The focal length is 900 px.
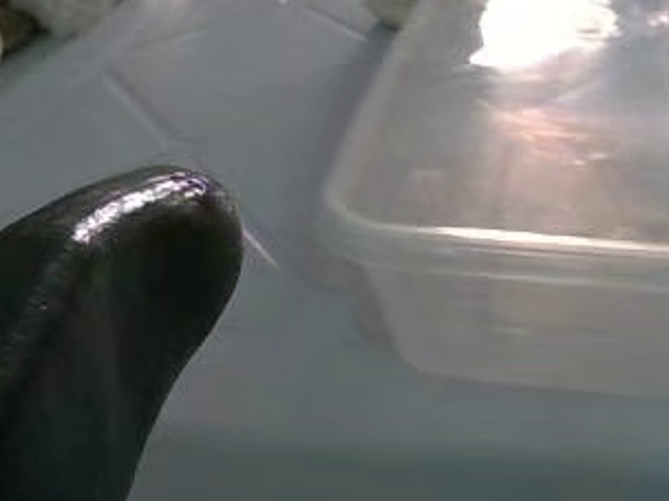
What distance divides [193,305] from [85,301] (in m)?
0.03

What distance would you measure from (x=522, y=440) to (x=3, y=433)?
150 mm

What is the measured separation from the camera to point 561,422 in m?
0.20

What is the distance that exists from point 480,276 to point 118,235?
10.2 centimetres

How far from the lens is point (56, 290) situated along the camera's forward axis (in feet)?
0.23

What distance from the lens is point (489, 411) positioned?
0.662 feet

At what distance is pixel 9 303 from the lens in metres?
0.07

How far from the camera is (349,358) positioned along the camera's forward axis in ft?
0.72

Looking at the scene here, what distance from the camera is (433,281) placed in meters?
0.19

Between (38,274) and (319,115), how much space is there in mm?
270

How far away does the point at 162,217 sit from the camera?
8.9cm

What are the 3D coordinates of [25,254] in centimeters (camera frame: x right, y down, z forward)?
(-2.4, 0.0, 7.4)

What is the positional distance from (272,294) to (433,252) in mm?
81

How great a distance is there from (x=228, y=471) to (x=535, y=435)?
0.219ft

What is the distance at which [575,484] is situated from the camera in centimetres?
18.9

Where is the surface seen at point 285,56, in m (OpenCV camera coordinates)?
(-0.021, -0.085, 0.393)

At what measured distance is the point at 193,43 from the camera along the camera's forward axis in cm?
41.6

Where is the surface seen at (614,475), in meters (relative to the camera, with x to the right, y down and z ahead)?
(0.058, 0.047, 0.187)
